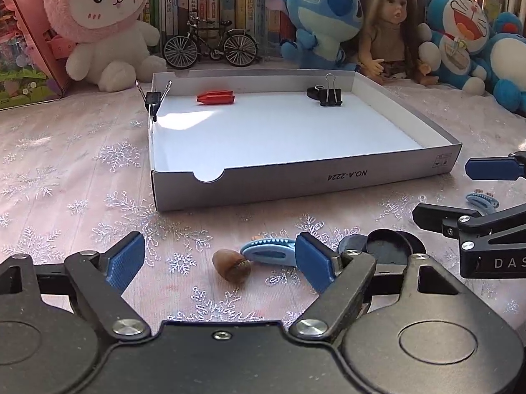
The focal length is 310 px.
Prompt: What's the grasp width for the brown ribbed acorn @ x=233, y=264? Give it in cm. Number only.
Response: 2.3

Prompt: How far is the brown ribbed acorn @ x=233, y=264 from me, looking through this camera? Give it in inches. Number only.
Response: 6.5

